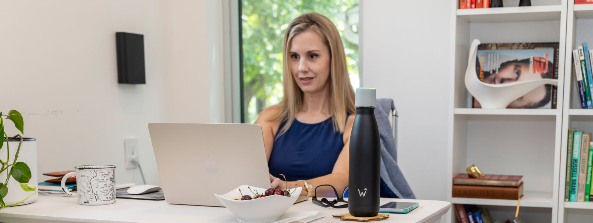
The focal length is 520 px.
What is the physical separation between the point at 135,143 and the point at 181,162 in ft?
3.33

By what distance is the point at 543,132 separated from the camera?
2.09 m

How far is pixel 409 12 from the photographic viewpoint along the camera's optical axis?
7.21 ft

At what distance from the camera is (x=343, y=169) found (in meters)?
1.74

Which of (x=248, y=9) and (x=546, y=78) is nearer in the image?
(x=546, y=78)

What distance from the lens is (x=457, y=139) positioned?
6.64ft

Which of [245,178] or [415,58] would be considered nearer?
[245,178]

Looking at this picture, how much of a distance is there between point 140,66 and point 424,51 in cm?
118

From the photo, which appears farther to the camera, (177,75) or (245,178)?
(177,75)

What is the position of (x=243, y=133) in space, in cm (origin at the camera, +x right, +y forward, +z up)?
(-12, 119, -5)

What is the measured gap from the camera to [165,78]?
7.84 feet

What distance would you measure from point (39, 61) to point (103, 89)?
0.99ft

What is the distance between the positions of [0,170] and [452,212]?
1518 mm

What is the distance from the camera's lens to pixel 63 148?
1.84m

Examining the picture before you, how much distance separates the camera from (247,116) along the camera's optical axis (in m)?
2.68

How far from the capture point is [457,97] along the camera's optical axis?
1994 mm

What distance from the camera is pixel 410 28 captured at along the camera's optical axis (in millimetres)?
2199

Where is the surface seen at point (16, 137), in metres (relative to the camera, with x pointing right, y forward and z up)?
(-0.73, 1.36, -0.07)

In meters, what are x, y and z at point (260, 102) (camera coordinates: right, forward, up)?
(-0.19, 2.67, 0.05)

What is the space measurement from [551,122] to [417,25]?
2.15ft

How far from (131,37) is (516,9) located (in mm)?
1464

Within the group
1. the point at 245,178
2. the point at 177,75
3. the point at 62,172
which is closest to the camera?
the point at 245,178

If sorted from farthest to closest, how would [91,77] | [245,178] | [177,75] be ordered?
[177,75] → [91,77] → [245,178]
